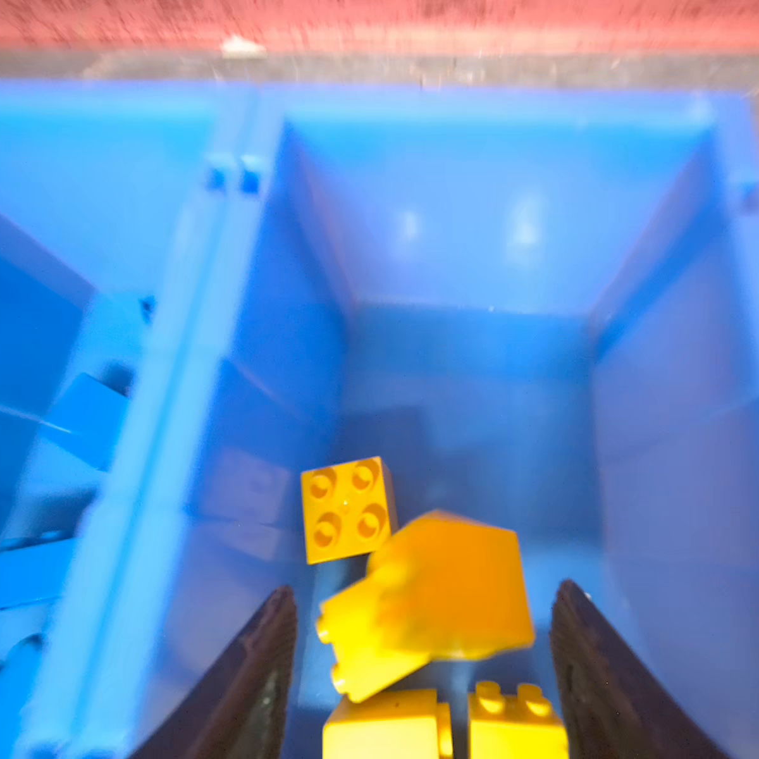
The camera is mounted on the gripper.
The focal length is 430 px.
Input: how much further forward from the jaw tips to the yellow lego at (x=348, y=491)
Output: About 6.4 cm along the axis.
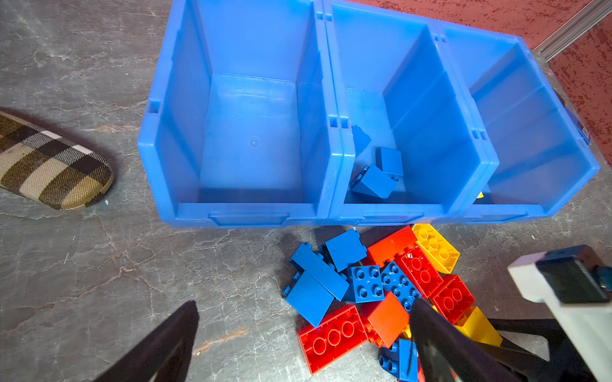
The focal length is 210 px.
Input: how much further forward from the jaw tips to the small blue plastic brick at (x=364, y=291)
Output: About 8.6 cm along the axis.
